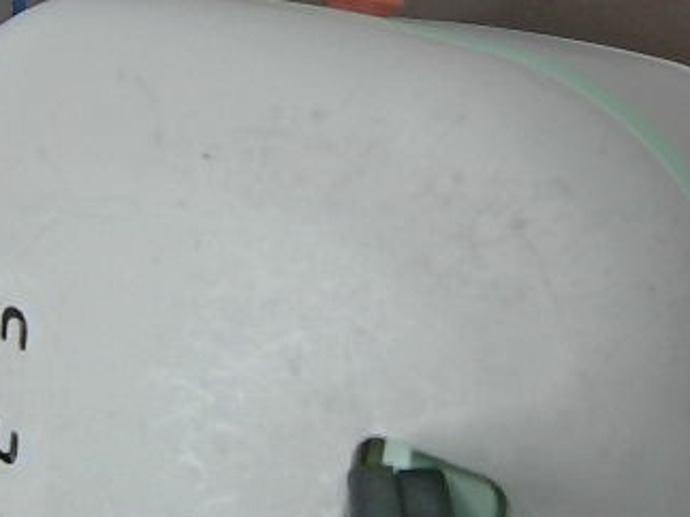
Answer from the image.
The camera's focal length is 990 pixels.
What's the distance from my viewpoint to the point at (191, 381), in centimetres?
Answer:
17.4 cm
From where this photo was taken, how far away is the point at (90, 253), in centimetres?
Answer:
18.3 cm
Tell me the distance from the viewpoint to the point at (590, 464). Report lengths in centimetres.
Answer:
14.6 cm
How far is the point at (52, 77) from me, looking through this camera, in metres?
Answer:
0.187 m
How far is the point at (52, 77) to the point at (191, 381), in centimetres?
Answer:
6.4 cm
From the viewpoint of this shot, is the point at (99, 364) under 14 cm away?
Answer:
nope
